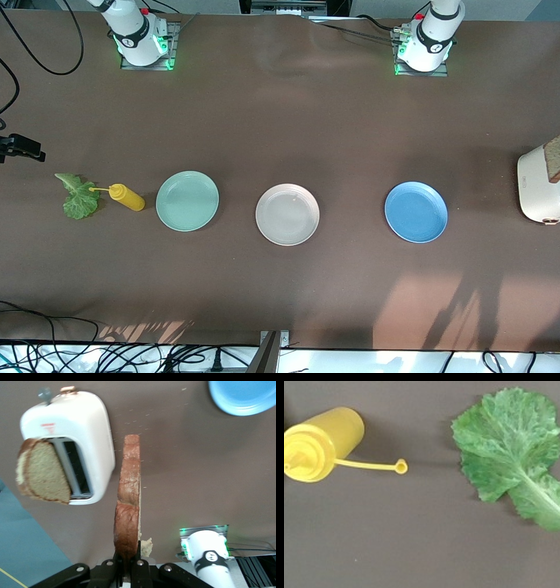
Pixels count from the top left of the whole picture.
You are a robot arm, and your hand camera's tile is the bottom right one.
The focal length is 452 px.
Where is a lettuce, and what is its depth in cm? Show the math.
Location: (511, 455)
Edge pixels: (497, 391), (529, 519)
Span in the image = √((529 - 497)² + (519 - 391)²) = 132 px
Real span ≈ 14.2 cm
Depth = focal length · real span / span in the image = 452 · 14.2 / 132 = 48.6 cm
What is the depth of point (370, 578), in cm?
53.5
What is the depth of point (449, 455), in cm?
49.9
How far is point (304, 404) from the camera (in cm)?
49.6
